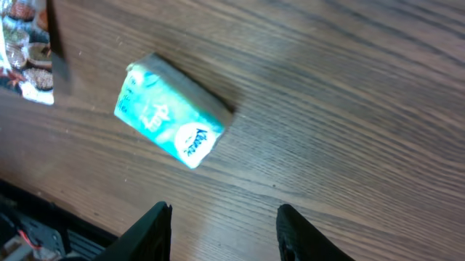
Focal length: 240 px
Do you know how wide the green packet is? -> 71 millimetres
